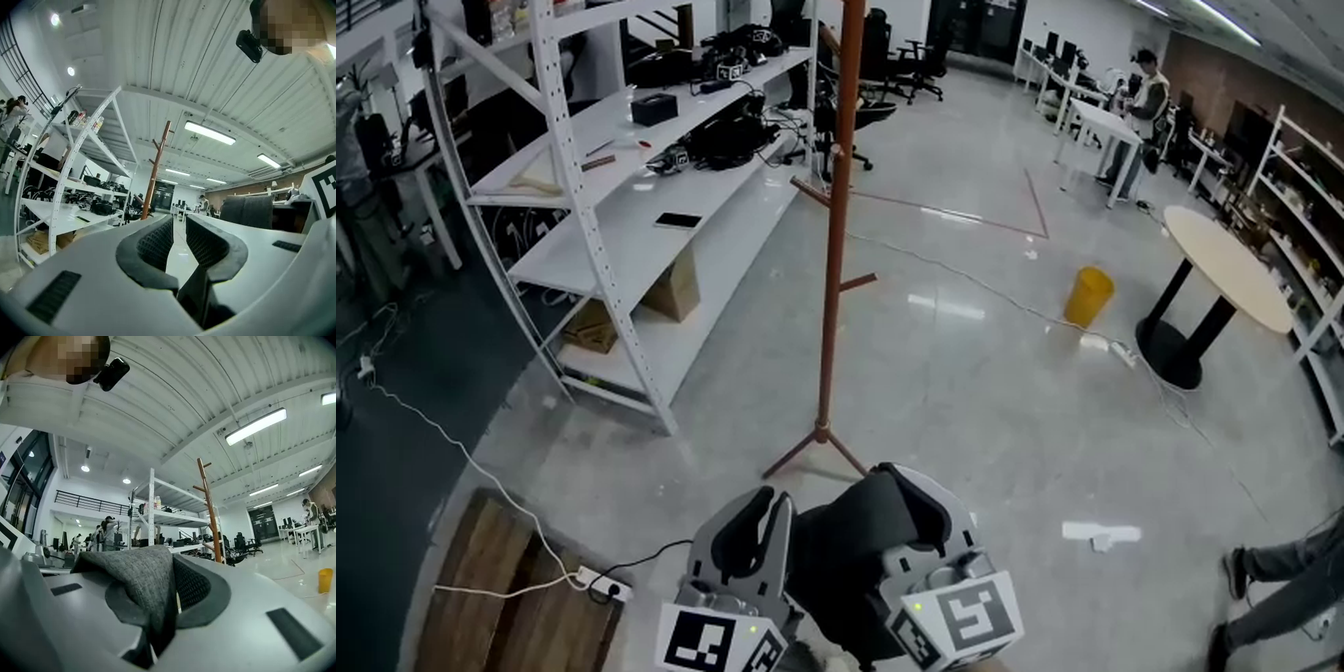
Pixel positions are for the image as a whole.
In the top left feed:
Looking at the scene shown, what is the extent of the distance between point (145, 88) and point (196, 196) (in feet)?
16.086

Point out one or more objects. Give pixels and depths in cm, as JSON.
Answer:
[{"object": "coat rack", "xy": [155, 164], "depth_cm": 68.3}]

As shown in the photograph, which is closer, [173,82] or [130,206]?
[173,82]

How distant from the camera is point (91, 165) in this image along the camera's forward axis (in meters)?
4.482

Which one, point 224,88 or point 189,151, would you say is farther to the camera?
point 189,151

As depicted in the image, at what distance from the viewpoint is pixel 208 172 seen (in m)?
4.716

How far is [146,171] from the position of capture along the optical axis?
5408mm

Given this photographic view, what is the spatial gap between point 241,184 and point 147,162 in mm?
4957

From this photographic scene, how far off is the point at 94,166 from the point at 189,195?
17.393ft

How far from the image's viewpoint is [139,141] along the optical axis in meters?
3.456

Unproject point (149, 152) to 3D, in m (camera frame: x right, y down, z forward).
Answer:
(-0.797, -0.680, 4.168)

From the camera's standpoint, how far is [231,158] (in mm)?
3147

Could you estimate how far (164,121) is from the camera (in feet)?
7.869

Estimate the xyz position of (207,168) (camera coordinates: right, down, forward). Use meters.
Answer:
(1.796, 0.016, 4.338)

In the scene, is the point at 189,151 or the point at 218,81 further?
the point at 189,151

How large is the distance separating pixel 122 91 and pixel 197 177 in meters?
4.392

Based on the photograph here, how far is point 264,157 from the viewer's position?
201.0 centimetres

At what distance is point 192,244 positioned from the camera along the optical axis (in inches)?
3.33
